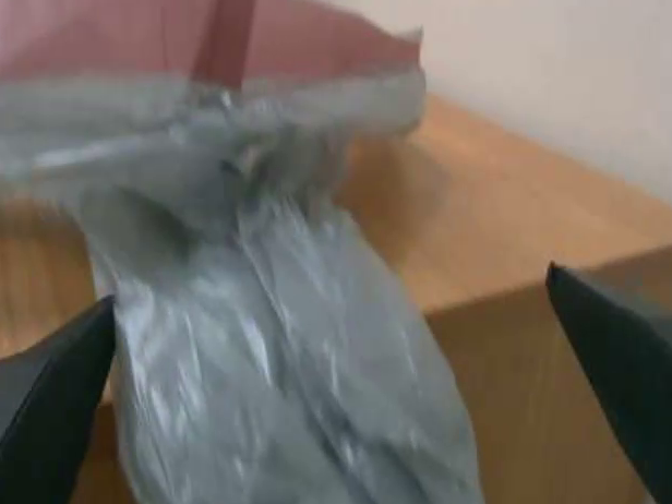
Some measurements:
Of the surface at (524,286) and the surface at (602,64), the one in front from the camera's view is the surface at (524,286).
The Euclidean distance from the surface at (541,86) to the surface at (50,19) measures 328 millimeters.
The vector from the surface at (482,174) to the surface at (602,64) has a length of 103 millimeters.
A straight line from the surface at (524,286) to the surface at (517,376) would be 36 millimeters long.
